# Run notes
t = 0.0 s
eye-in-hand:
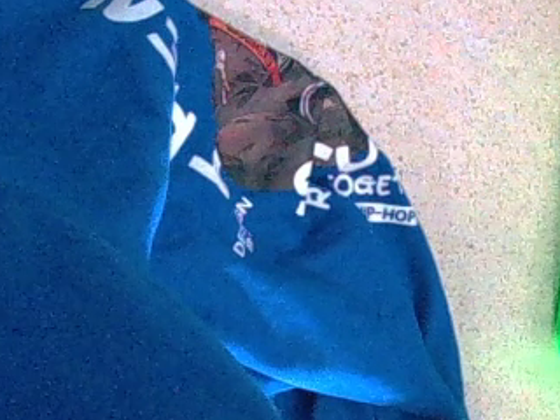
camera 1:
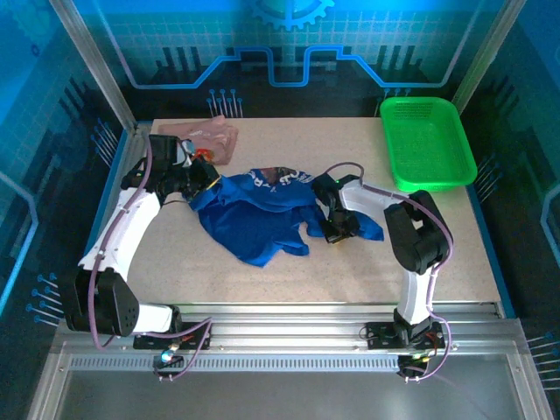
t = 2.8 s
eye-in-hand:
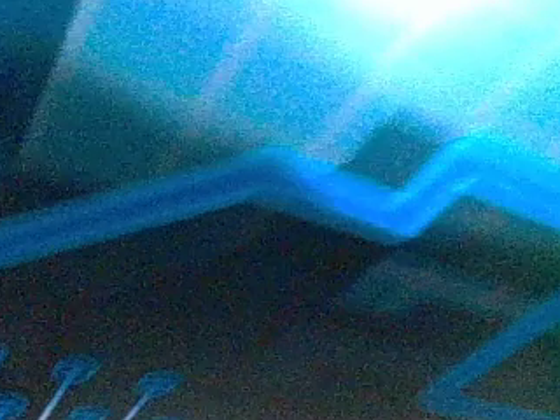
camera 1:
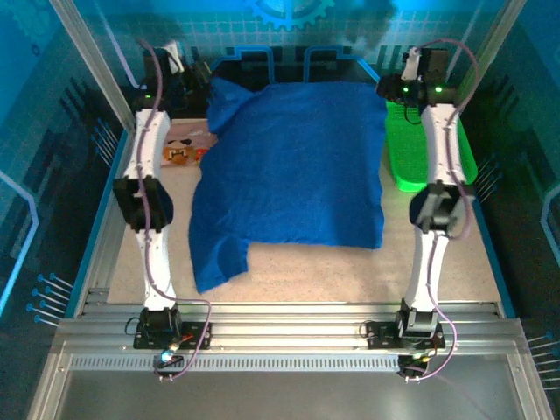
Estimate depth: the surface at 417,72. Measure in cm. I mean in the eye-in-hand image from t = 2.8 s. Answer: 19.2
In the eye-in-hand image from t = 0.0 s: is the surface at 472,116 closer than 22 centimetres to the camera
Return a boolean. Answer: false
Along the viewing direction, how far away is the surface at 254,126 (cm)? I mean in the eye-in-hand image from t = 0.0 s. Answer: 34.2
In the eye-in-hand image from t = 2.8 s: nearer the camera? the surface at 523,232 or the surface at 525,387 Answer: surface at 523,232
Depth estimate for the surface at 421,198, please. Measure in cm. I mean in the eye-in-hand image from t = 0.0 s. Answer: 47.2
